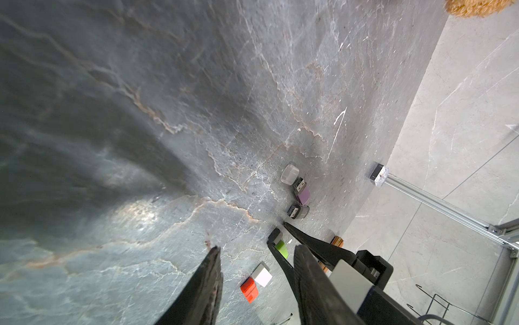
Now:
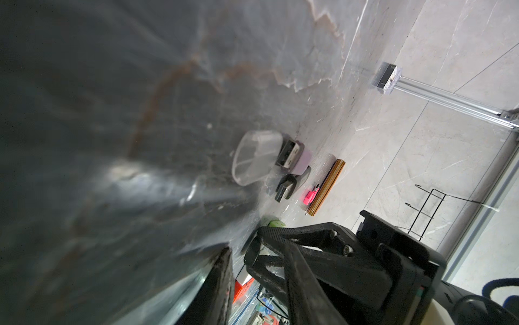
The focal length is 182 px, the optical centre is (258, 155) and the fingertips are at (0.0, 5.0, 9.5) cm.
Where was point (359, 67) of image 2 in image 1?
[342, 157]
